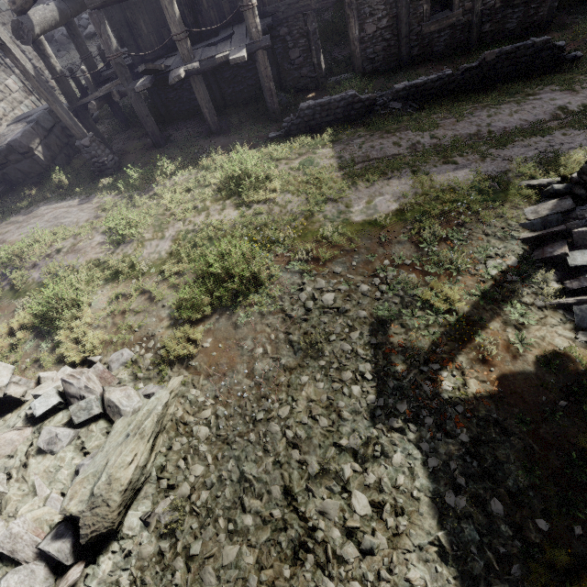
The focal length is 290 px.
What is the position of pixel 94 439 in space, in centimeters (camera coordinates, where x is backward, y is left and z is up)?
(-472, 321, -235)

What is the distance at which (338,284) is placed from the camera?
5.92m

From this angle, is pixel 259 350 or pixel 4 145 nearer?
pixel 259 350

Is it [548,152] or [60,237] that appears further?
[60,237]

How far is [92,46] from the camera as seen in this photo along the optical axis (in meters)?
19.6

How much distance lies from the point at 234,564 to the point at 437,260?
19.0ft

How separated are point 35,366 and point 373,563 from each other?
7.12 metres

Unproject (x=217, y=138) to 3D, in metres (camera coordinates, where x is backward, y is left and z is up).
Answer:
(-11.00, 2.84, 5.79)

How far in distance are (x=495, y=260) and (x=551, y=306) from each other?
3.85 ft

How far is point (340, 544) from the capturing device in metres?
3.63

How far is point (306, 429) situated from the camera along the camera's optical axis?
445cm

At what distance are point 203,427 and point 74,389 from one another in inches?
92.4

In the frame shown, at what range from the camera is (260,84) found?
10992 millimetres

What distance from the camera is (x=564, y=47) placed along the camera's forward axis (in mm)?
8805

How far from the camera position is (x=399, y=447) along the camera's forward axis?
4086 mm

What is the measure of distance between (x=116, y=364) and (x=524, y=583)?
6.65 m

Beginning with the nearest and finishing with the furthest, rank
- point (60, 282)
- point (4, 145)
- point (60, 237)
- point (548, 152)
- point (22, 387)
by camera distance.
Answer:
1. point (22, 387)
2. point (548, 152)
3. point (60, 282)
4. point (60, 237)
5. point (4, 145)

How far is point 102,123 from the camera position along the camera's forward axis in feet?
46.5

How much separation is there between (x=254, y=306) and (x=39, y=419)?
405 cm

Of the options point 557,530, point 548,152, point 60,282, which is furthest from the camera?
point 60,282

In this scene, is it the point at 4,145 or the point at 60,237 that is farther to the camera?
the point at 4,145

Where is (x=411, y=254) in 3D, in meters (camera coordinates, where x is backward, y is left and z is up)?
(-6.00, -2.41, 0.80)

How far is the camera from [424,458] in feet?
13.0
